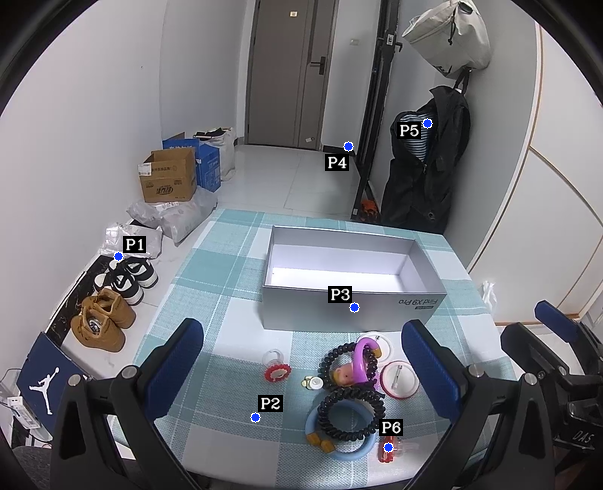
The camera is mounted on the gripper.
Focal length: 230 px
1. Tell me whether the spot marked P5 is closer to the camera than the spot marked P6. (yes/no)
no
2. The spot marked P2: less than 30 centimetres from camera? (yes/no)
yes
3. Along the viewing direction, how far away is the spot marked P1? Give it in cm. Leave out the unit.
76.7
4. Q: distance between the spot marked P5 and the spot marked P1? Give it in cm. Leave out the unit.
118.4
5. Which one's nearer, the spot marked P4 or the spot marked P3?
spot marked P3
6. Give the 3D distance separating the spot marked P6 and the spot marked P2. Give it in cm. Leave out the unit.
11.5
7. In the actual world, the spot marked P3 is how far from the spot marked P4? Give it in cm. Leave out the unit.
249.4
